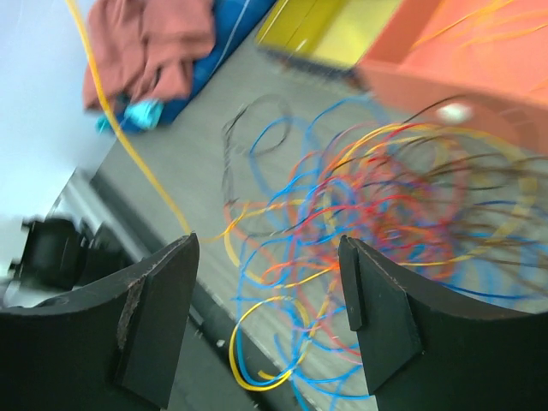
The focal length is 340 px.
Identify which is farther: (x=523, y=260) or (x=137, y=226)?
(x=137, y=226)

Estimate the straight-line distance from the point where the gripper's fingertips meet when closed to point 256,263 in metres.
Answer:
0.225

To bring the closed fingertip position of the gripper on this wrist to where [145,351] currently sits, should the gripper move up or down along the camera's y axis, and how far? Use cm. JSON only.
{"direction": "down", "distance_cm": 2.2}

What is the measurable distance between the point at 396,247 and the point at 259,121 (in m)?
0.245

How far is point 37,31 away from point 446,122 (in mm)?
644

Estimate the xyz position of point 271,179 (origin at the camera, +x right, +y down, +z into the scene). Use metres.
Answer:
(-0.005, -0.030, 0.397)

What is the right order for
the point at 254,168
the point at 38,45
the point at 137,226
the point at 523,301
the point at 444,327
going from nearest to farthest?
the point at 444,327 → the point at 523,301 → the point at 254,168 → the point at 137,226 → the point at 38,45

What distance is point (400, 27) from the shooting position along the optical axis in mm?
317

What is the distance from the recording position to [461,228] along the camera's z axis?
266 mm

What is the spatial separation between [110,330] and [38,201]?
2.440 feet

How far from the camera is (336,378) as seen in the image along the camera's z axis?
0.282 m

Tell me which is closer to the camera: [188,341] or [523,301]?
[523,301]

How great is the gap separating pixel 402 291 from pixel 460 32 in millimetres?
340

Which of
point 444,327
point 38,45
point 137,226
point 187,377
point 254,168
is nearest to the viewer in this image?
point 444,327

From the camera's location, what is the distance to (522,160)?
25.8cm

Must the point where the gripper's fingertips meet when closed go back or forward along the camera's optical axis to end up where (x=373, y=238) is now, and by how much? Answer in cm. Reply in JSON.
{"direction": "forward", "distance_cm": 15.2}

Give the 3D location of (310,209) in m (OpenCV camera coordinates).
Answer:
(0.037, 0.004, 0.352)

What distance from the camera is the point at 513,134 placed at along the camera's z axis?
0.252 metres

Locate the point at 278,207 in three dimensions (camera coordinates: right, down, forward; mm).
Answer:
(4, 3, 377)

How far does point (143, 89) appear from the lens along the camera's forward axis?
0.515 meters

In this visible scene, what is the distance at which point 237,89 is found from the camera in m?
0.487

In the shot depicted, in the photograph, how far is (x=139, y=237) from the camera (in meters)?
0.501

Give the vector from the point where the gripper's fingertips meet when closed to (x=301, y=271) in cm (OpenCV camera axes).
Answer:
(2.9, 4.8, 18.5)

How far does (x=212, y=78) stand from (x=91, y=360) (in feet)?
1.715

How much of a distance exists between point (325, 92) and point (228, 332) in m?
0.294

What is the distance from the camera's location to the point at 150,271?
9.9 centimetres

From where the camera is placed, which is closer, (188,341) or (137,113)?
(188,341)
